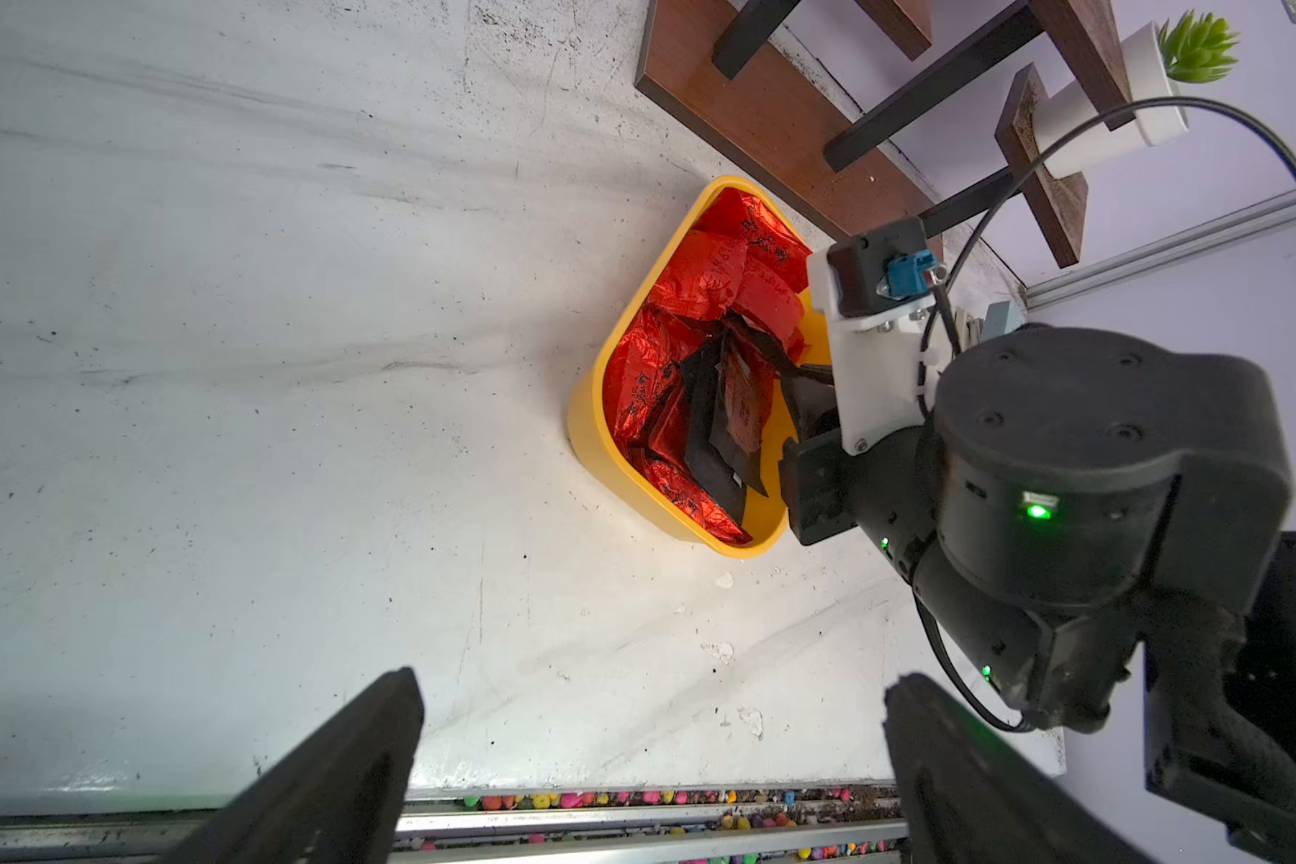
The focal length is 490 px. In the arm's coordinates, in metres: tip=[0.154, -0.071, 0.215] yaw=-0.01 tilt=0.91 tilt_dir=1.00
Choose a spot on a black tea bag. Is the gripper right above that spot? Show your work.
Black tea bag: at (703, 427)
Going straight down, the gripper lands at: (440, 617)
Offset right in the picture ≈ 0.125 m
Offset up in the picture ≈ 0.101 m
Picture right, in the arm's axes = (cos(yaw), sin(yaw)) = (cos(-0.01), sin(-0.01)) = (1.000, -0.010)
Picture up, in the arm's axes = (-sin(yaw), cos(yaw)) = (0.010, 1.000)
Move = offset right * picture right + offset up * picture up = 0.125 * (1.000, -0.010) + 0.101 * (0.010, 1.000) = (0.126, 0.100) m
New position = tip + move = (0.154, -0.071) + (0.126, 0.100) = (0.280, 0.029) m
Length of the move = sqrt(0.126^2 + 0.100^2) = 0.161 m
Lined up (within 0.02 m)? 0.161 >= 0.02, so no
